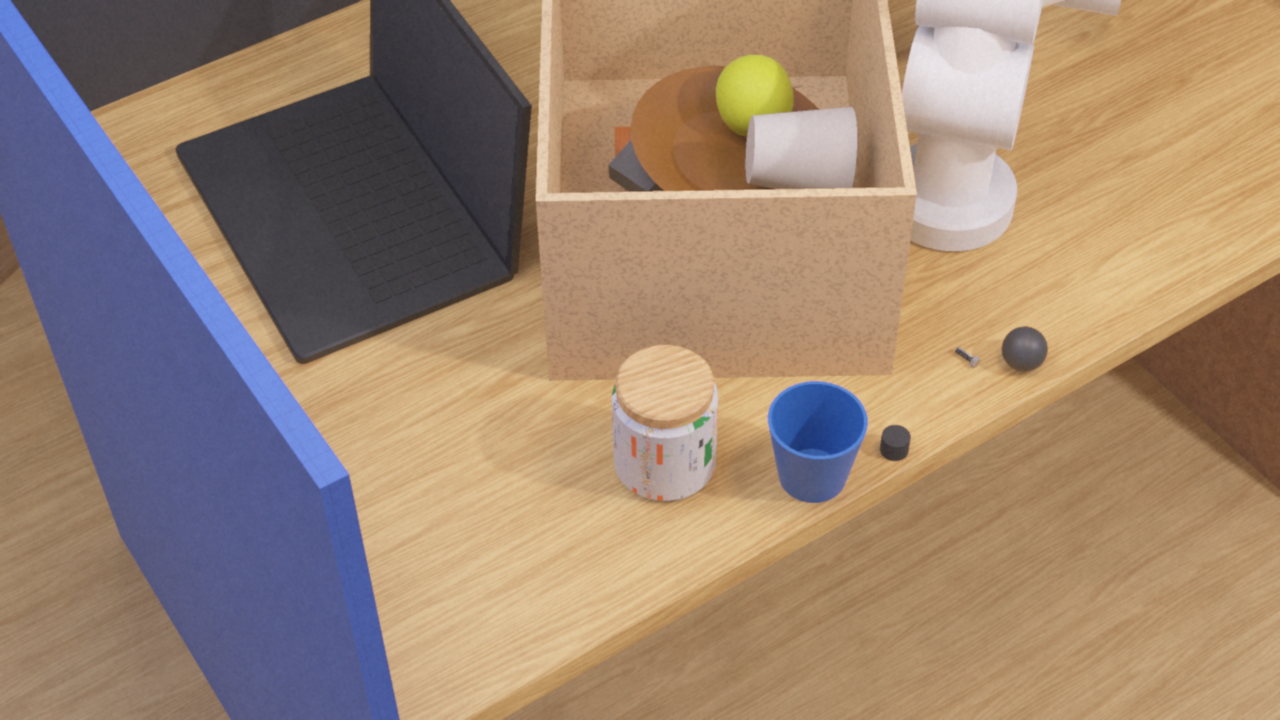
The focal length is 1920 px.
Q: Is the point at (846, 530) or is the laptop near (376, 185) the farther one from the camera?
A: point at (846, 530)
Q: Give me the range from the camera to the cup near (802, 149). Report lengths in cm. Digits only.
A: 167
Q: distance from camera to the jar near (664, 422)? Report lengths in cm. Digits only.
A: 152
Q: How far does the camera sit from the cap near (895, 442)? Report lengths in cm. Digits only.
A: 161
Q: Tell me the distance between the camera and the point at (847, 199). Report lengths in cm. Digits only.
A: 152
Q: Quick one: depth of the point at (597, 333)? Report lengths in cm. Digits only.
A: 164
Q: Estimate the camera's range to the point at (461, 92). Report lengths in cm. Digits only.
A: 173
